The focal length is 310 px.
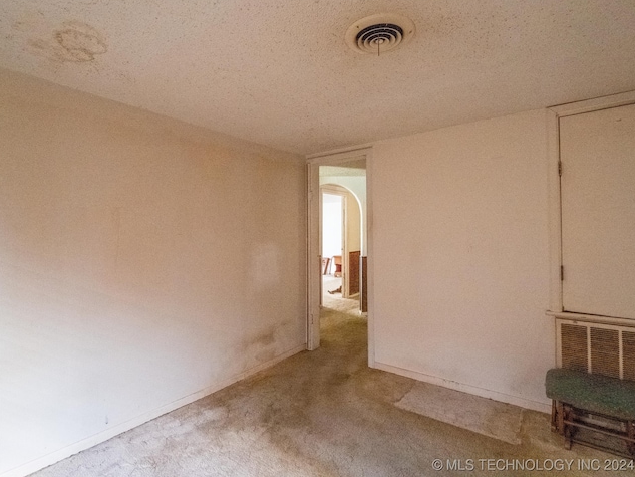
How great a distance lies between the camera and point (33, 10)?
126 cm

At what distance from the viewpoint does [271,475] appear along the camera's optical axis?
173 centimetres

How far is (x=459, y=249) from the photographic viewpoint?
2666mm

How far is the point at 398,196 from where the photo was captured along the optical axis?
2981 millimetres

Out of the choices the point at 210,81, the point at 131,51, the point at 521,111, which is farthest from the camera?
the point at 521,111

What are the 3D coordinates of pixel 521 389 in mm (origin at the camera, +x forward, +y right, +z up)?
(2396, 1559, -1152)

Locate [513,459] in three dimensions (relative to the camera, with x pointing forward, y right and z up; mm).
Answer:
(1831, 1144, -1291)

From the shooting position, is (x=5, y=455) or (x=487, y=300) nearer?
(x=5, y=455)

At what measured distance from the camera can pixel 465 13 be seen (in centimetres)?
130

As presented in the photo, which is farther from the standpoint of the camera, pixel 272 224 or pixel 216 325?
pixel 272 224

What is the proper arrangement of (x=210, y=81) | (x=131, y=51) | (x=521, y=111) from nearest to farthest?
(x=131, y=51), (x=210, y=81), (x=521, y=111)

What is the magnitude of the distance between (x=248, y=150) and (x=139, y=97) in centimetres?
108

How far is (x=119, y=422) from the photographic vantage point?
2.11 m

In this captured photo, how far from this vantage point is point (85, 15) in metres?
1.28

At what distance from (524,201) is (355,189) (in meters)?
3.76

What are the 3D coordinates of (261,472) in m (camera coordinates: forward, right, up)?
(1.75, -0.32, -1.31)

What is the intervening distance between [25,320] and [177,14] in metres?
1.79

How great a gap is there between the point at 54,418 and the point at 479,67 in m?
3.15

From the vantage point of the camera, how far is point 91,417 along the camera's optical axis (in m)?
1.98

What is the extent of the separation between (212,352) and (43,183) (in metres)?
1.73

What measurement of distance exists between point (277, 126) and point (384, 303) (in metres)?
1.94

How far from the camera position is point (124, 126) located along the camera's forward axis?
215cm

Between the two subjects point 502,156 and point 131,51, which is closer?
point 131,51
